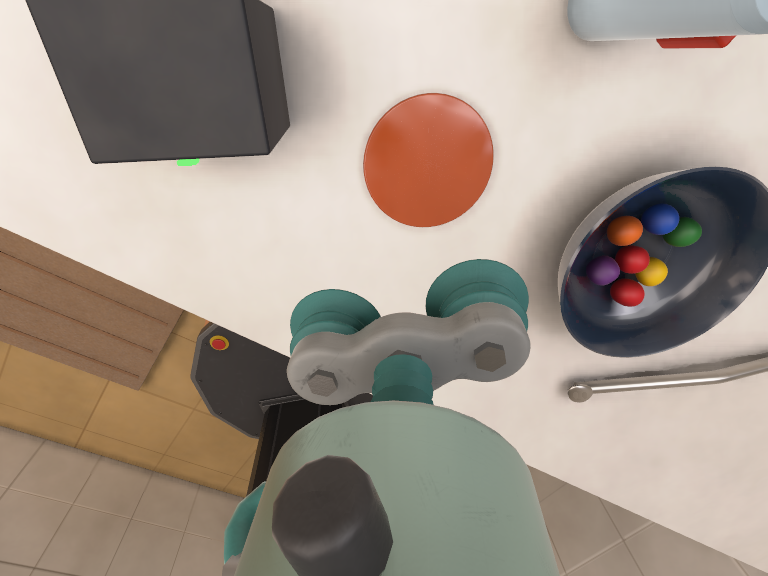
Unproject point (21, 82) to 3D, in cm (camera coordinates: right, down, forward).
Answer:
(-23.4, -13.2, 25.5)

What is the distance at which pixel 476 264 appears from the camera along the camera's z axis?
4.73 inches

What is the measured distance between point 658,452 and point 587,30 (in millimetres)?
523

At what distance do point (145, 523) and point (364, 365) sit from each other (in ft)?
6.081

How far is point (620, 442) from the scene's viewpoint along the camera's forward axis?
50.4cm

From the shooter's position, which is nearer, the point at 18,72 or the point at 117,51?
the point at 117,51

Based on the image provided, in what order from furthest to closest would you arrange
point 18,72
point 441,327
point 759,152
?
point 759,152 > point 18,72 > point 441,327

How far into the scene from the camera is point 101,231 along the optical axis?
1.013ft

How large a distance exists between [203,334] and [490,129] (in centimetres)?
92.8

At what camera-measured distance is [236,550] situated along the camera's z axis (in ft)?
0.246

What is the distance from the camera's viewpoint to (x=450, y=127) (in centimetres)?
28.7

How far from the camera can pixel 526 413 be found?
46.0 centimetres

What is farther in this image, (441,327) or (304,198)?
(304,198)

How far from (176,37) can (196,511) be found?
1902 millimetres

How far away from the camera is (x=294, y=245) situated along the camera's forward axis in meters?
0.328

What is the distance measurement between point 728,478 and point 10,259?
5.444ft

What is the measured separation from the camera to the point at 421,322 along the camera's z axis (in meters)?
0.109

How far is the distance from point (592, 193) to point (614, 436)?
1.101 feet

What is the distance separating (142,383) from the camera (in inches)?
53.86

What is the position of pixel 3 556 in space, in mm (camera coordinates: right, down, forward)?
(-1161, 819, 1207)

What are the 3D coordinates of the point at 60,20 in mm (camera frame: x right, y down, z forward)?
(-139, -115, 169)

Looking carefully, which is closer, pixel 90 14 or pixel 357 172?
pixel 90 14

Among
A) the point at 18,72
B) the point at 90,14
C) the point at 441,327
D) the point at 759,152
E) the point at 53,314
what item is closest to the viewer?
the point at 441,327
